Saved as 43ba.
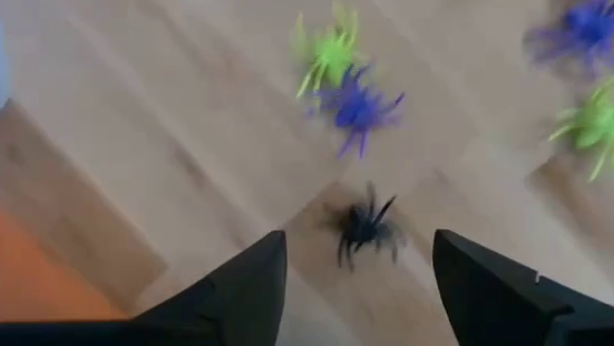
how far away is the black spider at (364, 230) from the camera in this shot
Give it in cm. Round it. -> ~14 cm
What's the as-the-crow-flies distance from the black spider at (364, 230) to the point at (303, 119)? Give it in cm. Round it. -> ~5 cm
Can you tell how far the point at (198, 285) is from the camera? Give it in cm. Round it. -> ~7 cm
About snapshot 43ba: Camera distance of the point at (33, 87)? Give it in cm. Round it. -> ~16 cm
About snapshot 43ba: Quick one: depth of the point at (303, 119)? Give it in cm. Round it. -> ~14 cm
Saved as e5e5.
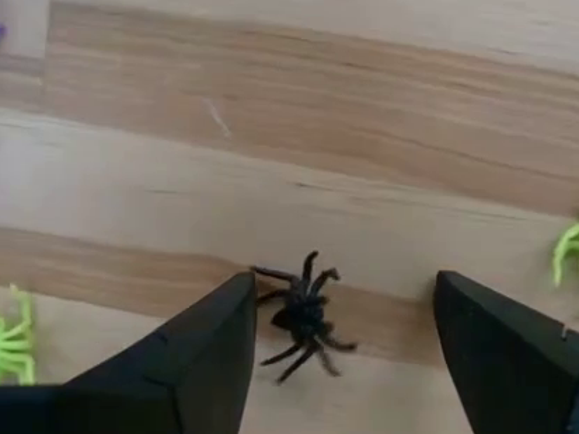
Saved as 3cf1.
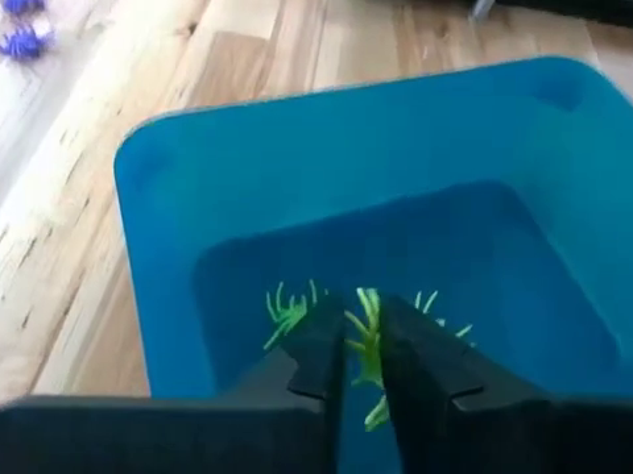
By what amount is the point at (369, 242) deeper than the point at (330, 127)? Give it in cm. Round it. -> ~4 cm
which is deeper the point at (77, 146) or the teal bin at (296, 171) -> The point at (77, 146)
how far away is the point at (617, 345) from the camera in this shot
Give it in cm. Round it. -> ~18 cm
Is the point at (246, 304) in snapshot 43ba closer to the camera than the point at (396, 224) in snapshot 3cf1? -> Yes
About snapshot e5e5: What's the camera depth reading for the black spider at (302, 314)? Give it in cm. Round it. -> ~11 cm
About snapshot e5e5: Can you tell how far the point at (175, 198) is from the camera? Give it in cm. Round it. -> ~11 cm
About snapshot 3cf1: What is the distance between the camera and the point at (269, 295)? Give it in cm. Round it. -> ~18 cm
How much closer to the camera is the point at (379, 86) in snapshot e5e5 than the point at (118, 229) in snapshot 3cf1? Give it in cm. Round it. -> 8 cm
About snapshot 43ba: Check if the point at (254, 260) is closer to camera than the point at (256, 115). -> Yes
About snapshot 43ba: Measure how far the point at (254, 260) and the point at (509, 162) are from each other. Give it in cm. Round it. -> ~10 cm
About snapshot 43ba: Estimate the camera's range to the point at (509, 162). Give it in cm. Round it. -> ~13 cm
